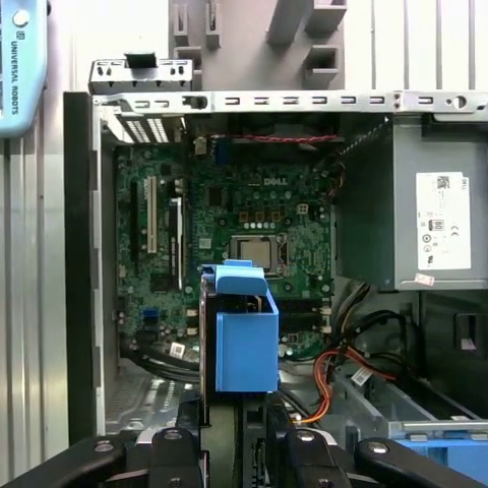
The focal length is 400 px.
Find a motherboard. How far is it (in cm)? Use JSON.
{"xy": [244, 202], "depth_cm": 45.8}
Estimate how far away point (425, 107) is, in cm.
30.3
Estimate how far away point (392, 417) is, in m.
0.407
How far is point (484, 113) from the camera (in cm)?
30.5
